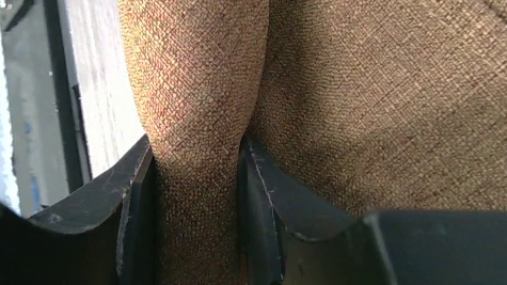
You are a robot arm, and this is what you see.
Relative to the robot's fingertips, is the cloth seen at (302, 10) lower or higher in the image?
Higher
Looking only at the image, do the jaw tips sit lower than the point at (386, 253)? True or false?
False
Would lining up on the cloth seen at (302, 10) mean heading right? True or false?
True
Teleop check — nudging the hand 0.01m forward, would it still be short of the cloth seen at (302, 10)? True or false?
True
